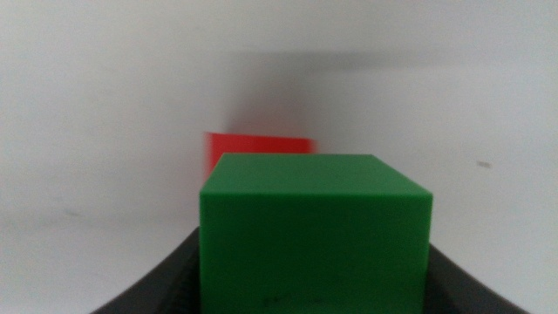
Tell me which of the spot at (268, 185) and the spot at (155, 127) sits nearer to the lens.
The nearer one is the spot at (268, 185).
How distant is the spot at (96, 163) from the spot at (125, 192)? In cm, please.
Approximately 2.4 centimeters.
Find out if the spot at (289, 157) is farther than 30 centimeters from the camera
No.
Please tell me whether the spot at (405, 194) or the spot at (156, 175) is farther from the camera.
The spot at (156, 175) lies farther out.
